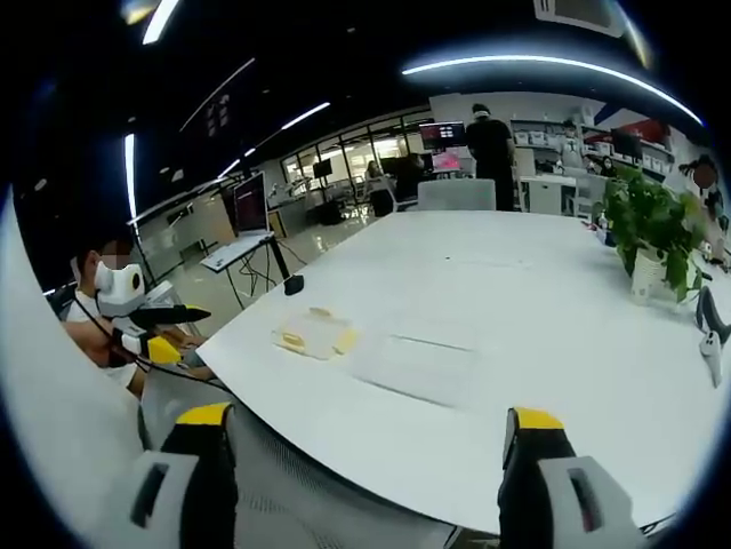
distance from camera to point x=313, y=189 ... 5278mm.
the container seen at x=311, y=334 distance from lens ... 491mm.
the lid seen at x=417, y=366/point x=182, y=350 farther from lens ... Point x=182, y=350.
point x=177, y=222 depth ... 4400mm.
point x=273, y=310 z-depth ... 629mm.
